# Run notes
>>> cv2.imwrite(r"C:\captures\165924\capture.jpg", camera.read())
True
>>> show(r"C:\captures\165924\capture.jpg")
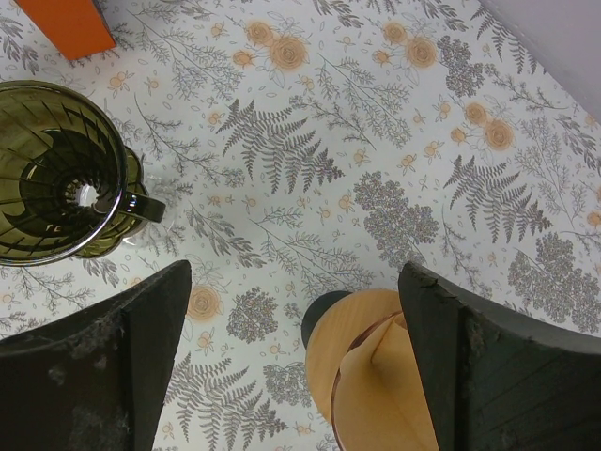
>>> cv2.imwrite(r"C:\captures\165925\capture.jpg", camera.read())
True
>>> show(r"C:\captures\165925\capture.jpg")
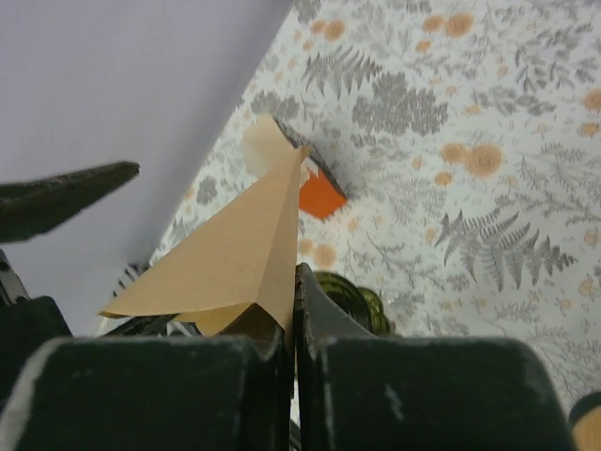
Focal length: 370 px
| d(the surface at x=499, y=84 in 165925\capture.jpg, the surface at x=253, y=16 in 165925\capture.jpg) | 20.0 in |
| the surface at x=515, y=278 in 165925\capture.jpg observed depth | 17.6 in |
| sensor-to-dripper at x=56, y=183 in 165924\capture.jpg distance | 10.5 in |
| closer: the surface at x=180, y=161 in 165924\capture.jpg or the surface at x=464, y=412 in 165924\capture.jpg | the surface at x=464, y=412 in 165924\capture.jpg |
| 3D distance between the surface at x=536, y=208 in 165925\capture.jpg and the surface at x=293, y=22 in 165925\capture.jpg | 21.9 in |
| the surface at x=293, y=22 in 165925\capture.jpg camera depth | 28.4 in |
